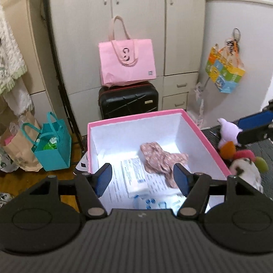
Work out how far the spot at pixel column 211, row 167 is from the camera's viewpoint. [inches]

Roughly 10.0 in

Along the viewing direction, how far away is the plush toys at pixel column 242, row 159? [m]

Roughly 0.276 m

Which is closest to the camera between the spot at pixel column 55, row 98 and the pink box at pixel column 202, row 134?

The pink box at pixel column 202, row 134

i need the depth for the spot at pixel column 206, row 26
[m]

Roughly 0.912 m

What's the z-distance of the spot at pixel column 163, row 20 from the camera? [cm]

Roughly 80.5 cm

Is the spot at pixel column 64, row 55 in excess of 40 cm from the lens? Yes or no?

Yes

